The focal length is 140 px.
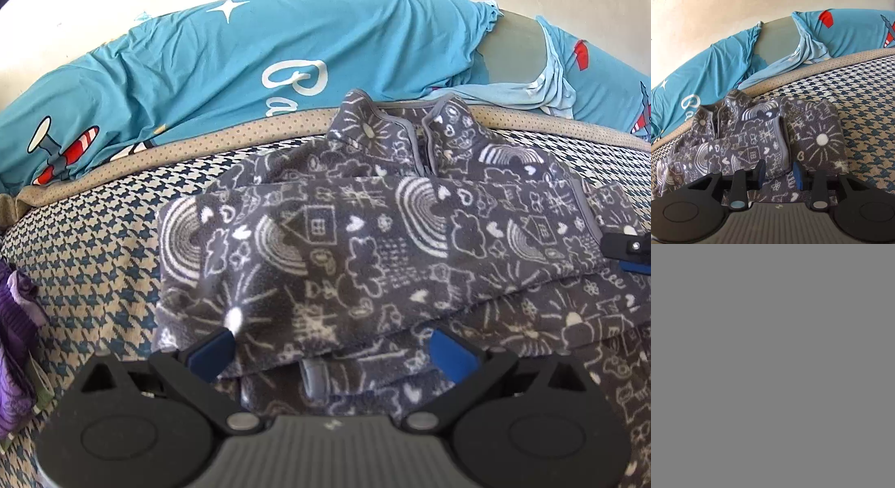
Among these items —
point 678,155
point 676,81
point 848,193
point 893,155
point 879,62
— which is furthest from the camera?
point 676,81

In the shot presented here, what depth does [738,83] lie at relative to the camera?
36.4 cm

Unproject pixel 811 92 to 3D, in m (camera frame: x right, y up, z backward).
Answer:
(0.082, 0.063, -0.290)

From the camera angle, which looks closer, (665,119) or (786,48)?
(786,48)

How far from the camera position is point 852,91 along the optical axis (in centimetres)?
25.4

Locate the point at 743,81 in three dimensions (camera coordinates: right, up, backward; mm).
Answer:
(-80, 108, -361)

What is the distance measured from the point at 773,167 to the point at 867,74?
31.0 centimetres

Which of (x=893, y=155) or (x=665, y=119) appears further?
(x=665, y=119)

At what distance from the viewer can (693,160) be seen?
24.0 centimetres

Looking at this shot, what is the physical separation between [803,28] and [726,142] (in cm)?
33.5

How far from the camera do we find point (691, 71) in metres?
0.342

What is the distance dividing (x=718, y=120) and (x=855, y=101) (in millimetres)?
286

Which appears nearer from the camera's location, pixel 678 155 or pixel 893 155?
pixel 893 155

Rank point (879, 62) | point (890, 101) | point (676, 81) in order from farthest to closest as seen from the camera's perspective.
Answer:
point (676, 81) → point (879, 62) → point (890, 101)

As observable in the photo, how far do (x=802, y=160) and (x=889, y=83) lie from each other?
0.907ft

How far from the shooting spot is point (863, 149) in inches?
6.77

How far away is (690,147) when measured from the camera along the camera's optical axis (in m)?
0.286

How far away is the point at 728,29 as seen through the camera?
35.9 cm

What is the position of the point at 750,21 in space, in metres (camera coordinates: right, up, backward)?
(-0.075, 0.319, -0.354)

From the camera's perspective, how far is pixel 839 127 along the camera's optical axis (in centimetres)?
17.2

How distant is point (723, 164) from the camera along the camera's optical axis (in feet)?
0.732

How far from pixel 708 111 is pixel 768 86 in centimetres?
16.5

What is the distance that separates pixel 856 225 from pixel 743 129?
0.255 metres
